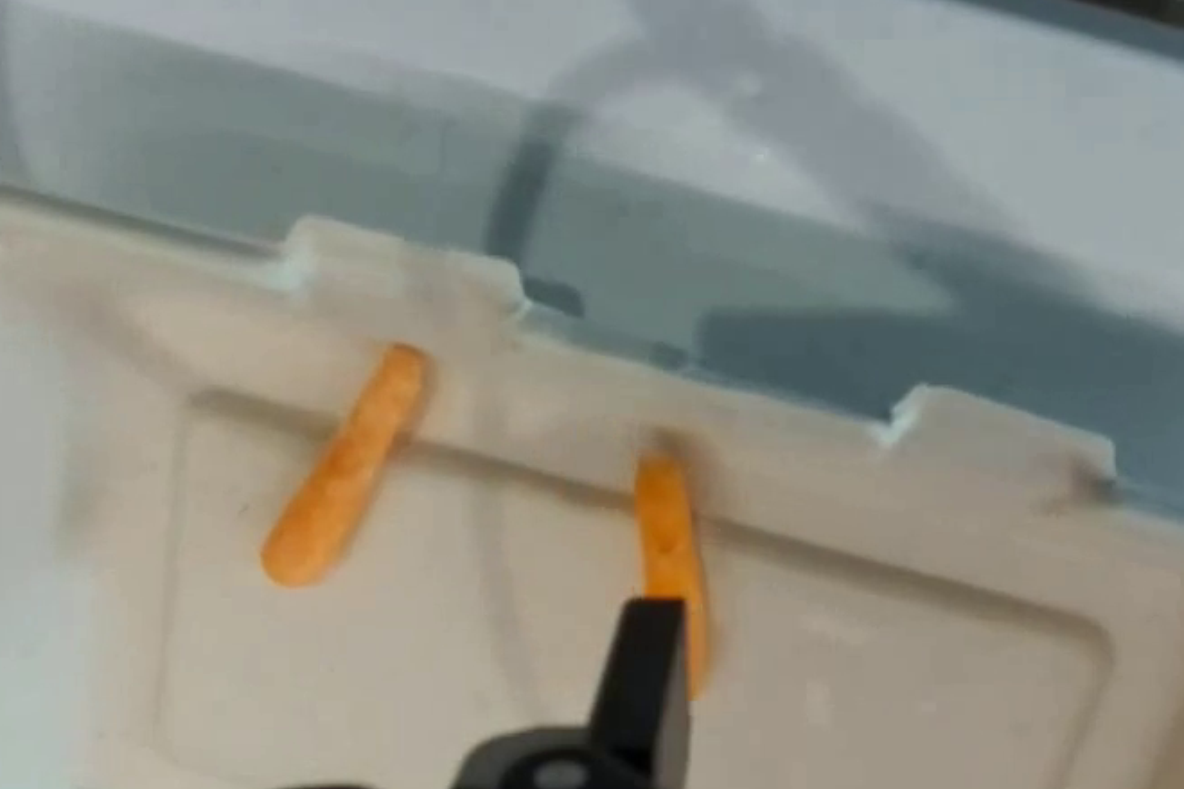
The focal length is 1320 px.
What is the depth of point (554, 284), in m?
0.205
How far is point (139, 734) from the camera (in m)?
0.242
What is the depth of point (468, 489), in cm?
21.7
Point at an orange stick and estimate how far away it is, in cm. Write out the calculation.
Location: (318, 520)
Edge pixels: (280, 583), (423, 354)
Span in the image = sqrt((423 - 280)^2 + (583 - 354)^2) = 270 px
Real span ≈ 4.5 cm
Depth = focal length * real span / span in the image = 1320 * 4.5 / 270 = 22.0 cm
